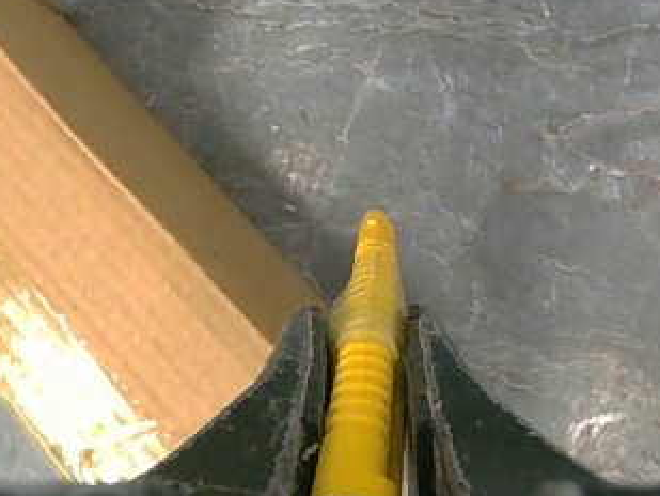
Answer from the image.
Prompt: For pixel (x=13, y=142) and pixel (x=618, y=251), which is farther from the camera? Reply in plain English.
Response: My answer is pixel (x=618, y=251).

Prompt: What is the Euclidean distance between pixel (x=52, y=84) and pixel (x=95, y=313)? Reply in plain English.
Response: Looks like 5.8 centimeters.

Prompt: Camera-to-pixel (x=65, y=167) range? Reply in plain English.
Response: The camera is 18.4 centimeters from pixel (x=65, y=167).

